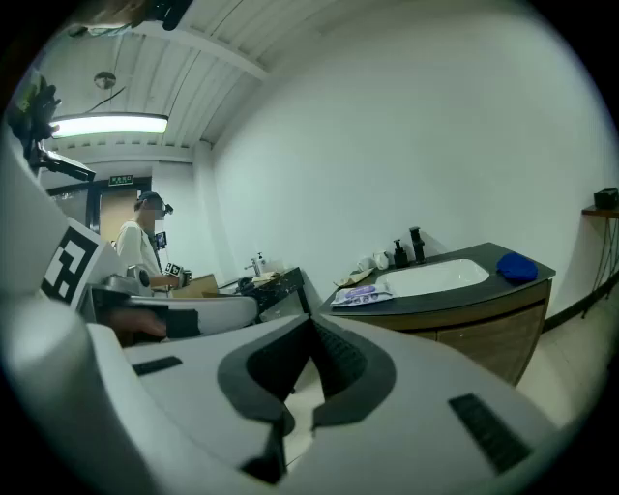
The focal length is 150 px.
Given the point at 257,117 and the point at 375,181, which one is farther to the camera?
the point at 257,117

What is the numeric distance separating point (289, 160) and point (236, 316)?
3.805 feet

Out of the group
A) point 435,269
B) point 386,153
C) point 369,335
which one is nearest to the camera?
point 369,335

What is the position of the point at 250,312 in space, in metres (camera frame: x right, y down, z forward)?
(-0.053, 0.059, 0.115)

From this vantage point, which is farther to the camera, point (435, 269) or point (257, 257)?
point (257, 257)

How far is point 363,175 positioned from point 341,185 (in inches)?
5.52

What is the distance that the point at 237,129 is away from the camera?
1313mm

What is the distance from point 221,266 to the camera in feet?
5.12

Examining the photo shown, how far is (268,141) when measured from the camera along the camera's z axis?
1.10 meters

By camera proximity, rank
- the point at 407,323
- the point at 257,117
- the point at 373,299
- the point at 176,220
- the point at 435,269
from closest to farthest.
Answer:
the point at 407,323
the point at 373,299
the point at 435,269
the point at 257,117
the point at 176,220

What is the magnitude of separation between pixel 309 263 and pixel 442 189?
937 mm

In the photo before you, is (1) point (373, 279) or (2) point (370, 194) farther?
(2) point (370, 194)

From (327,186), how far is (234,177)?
1.15 m

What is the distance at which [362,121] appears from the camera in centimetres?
69.4

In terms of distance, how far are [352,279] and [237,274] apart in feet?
4.92

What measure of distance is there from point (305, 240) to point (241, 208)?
0.85 meters

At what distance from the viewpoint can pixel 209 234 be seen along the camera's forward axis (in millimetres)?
1543

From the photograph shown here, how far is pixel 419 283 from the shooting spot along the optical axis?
464 mm

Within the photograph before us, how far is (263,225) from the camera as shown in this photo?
4.170 feet

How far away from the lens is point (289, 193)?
1.06m

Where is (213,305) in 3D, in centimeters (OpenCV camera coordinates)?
(-7.4, 4.6, 9.4)

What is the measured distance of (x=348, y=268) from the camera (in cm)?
91.4

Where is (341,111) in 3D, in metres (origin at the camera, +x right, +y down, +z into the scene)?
(0.201, -0.868, 0.739)
